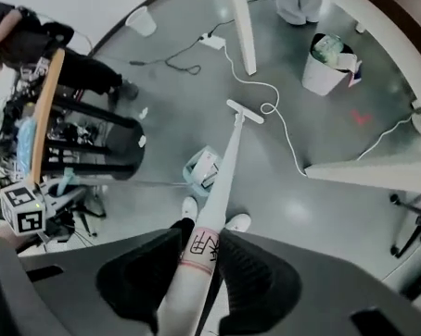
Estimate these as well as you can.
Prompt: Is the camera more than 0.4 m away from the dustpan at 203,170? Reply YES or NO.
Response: YES

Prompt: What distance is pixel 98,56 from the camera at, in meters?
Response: The depth is 1.465 m.

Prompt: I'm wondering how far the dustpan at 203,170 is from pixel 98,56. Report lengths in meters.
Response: Just about 2.590 m.

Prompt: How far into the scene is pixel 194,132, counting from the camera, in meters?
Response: It's 0.924 m away.

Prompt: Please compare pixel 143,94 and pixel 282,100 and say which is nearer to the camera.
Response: Should be pixel 282,100.

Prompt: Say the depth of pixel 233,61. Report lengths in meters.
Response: Looks like 0.848 m.

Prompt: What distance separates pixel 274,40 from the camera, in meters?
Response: Its depth is about 0.758 m.

